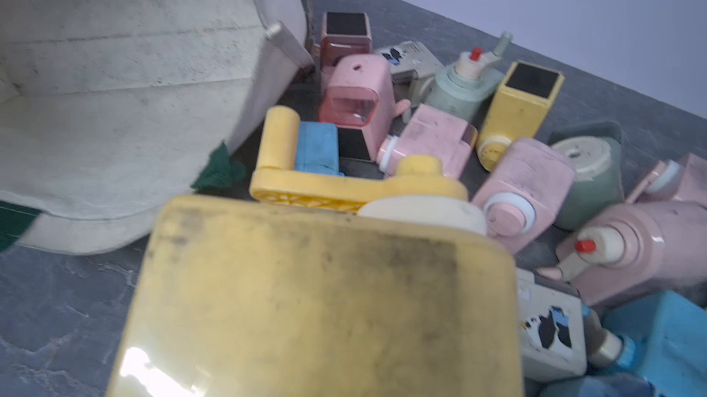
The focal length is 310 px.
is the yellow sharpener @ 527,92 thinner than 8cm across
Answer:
Yes.
